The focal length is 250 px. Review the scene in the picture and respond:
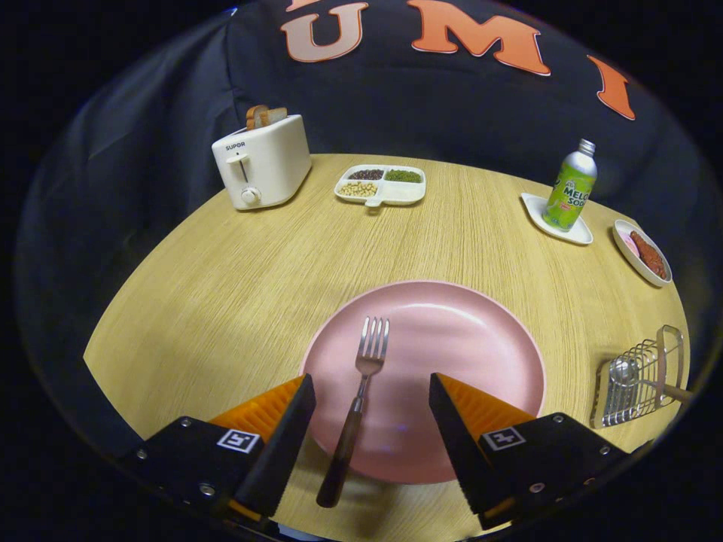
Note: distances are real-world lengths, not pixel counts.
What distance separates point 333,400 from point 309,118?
2.876 feet

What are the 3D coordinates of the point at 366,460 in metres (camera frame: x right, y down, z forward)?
(0.001, 0.161, 0.130)

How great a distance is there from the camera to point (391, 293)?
234mm

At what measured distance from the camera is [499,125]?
0.460m

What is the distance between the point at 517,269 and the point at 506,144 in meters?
0.486

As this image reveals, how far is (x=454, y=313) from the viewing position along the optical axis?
0.743 feet

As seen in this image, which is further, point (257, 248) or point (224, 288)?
point (257, 248)

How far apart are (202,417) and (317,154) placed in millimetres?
729

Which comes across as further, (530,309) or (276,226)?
(276,226)

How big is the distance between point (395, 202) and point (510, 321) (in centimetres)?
27.2

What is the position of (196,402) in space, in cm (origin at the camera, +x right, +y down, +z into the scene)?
(-16.6, 14.5, 16.8)

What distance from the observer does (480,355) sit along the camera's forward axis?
192 mm

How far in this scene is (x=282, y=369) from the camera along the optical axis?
0.661 feet

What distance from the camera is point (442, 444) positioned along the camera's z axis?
137 millimetres

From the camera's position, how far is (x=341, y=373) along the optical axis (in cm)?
19.1

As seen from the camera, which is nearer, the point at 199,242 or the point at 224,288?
the point at 224,288

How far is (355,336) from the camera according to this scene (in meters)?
0.216

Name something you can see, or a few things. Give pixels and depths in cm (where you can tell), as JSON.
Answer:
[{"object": "bench", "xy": [223, 285], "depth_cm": 28.8}, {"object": "round pink plate", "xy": [486, 354], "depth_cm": 19.1}, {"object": "wire cutlery holder", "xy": [636, 384]}]
